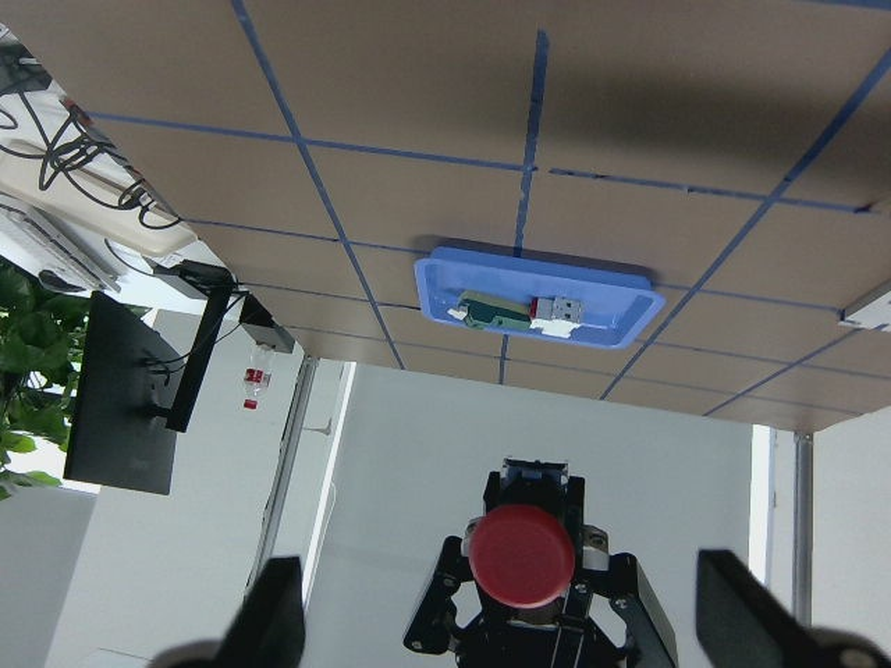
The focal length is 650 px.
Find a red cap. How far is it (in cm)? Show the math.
Position in the image: (521, 549)
Edge pixels: (469, 555), (574, 555)
Span in the image = 574 − 469 = 105 px
Actual span ≈ 4.4 cm
Depth = focal length × actual span / span in the image = 650 × 4.4 / 105 = 27.2 cm
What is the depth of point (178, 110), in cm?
65.6
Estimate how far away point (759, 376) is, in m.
1.157
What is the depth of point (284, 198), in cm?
80.3
